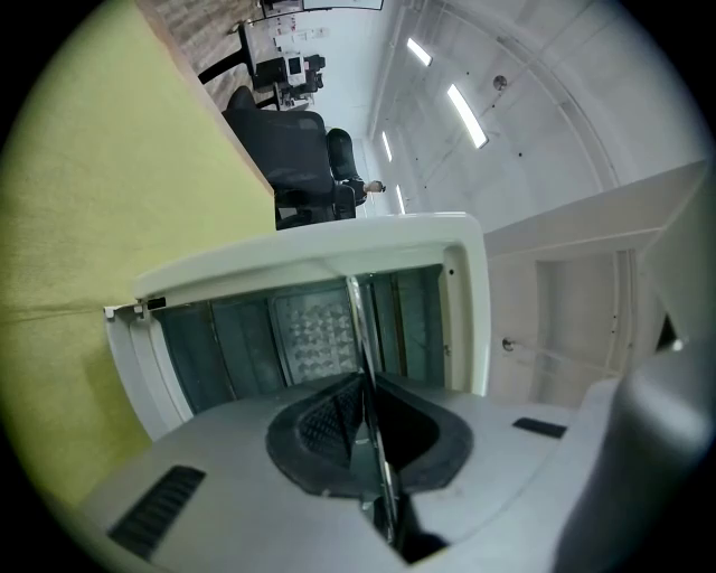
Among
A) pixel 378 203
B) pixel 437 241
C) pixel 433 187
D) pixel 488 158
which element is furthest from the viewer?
pixel 378 203

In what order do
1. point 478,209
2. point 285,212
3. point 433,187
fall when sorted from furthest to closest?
1. point 433,187
2. point 478,209
3. point 285,212

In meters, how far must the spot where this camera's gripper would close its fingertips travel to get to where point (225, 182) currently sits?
0.36

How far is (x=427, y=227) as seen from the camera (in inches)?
3.27

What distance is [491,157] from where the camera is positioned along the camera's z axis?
6.445 feet

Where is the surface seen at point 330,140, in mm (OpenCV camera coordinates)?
(-167, -842, 775)

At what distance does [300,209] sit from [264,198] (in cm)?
105.6

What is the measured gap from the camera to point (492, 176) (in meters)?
2.09

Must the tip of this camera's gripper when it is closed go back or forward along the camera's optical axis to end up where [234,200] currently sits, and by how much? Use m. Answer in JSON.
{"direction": "forward", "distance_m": 0.145}

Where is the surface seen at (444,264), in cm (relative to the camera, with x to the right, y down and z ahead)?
(5.0, -1.4, 9.3)

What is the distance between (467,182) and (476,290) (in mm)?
3867

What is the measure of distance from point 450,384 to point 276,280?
12.7cm

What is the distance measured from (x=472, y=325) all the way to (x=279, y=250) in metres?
0.11

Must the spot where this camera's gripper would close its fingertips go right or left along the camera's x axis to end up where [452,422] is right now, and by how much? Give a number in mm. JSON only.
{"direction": "right", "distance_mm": 27}

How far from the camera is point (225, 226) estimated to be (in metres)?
0.23

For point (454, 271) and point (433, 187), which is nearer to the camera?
point (454, 271)

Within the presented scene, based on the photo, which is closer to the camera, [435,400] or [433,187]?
[435,400]

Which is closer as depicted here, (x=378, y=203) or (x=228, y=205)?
(x=228, y=205)

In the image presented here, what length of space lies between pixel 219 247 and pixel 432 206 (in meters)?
4.74

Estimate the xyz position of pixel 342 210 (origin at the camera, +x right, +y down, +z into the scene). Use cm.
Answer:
(-13.8, -62.8, 129.5)

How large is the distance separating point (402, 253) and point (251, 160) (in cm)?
46.6

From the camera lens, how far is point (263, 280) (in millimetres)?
83

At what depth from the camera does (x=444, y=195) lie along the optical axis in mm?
3363

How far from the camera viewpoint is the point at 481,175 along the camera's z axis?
7.538 ft

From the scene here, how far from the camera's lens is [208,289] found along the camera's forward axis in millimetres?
79

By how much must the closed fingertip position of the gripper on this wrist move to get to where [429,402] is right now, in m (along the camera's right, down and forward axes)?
(0.023, -0.003, -0.046)

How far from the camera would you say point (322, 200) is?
4.047 ft
